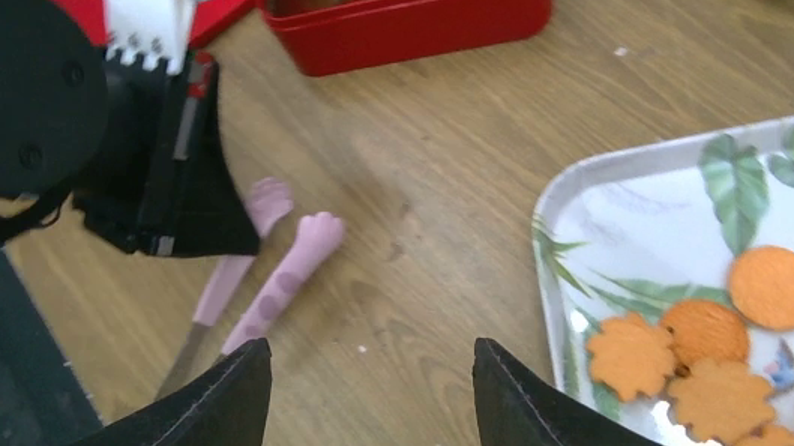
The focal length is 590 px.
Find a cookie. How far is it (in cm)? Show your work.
Pixel: (775, 287)
Opposite edges: (775, 247), (775, 329)
Apparent span = 329 − 247 = 82 px
Physical span ≈ 4.3 cm
Distance from the camera = focal length × physical span ÷ apparent span = 590 × 4.3 ÷ 82 = 30.9 cm
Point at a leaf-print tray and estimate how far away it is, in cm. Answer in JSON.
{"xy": [641, 227], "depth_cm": 32.7}
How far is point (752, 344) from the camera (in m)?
0.294
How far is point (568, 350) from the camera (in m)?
0.315
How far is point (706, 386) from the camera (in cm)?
28.0
